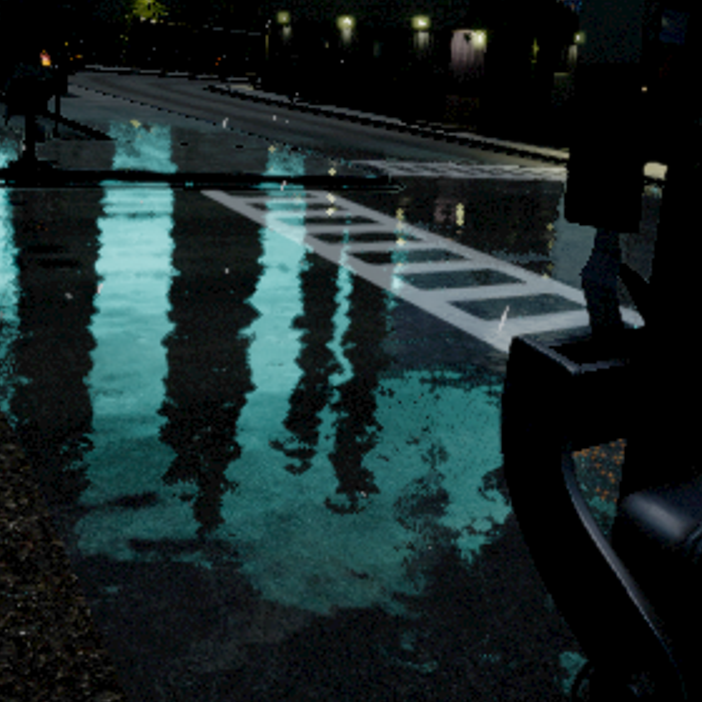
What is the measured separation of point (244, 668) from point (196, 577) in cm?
78

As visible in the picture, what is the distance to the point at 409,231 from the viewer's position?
1474cm

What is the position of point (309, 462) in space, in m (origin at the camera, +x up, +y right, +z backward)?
(-0.75, -0.24, -6.25)

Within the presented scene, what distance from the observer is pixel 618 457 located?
255 inches

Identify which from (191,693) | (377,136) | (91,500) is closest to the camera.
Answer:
(191,693)

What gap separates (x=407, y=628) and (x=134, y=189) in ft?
44.9

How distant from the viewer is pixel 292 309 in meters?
9.75

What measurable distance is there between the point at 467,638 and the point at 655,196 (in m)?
21.6

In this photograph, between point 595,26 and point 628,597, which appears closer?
point 628,597

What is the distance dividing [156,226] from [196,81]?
64934 mm

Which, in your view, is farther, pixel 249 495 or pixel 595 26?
pixel 249 495

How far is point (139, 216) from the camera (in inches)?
556

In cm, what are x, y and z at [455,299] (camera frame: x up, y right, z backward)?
(71, 141, -1061)

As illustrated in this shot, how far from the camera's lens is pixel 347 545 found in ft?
17.3

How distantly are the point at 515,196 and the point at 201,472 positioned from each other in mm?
16048

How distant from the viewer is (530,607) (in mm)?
4730

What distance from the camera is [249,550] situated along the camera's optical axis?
17.1 ft

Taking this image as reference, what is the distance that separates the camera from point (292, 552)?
205 inches

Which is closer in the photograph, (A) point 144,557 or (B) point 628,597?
(B) point 628,597

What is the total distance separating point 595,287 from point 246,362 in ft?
20.3

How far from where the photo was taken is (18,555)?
5057mm

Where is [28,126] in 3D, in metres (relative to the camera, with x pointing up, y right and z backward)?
(4.40, -5.99, -16.21)

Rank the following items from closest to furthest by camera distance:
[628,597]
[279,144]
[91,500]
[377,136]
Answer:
[628,597]
[91,500]
[279,144]
[377,136]
